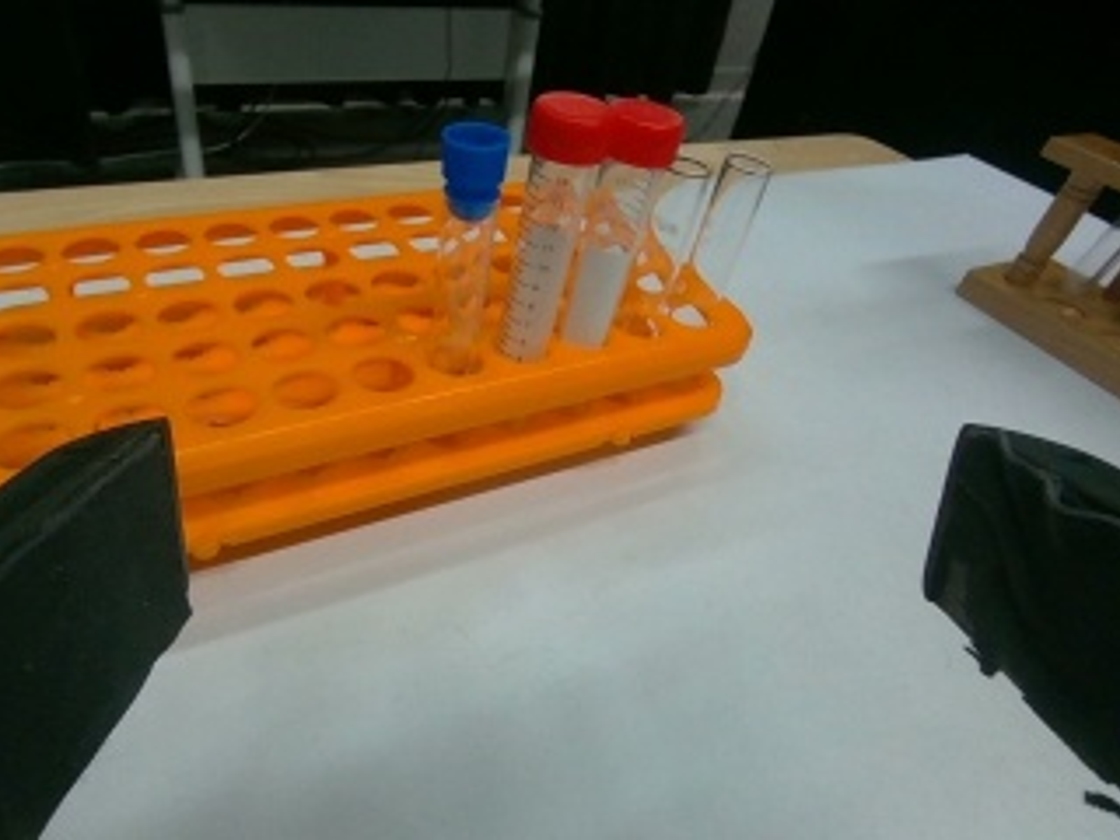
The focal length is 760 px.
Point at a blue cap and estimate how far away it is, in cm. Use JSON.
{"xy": [474, 141], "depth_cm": 18.5}
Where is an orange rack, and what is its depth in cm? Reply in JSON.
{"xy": [239, 323], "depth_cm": 22.8}
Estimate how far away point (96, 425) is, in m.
0.192
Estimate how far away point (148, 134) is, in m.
1.903
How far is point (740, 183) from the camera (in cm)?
23.1
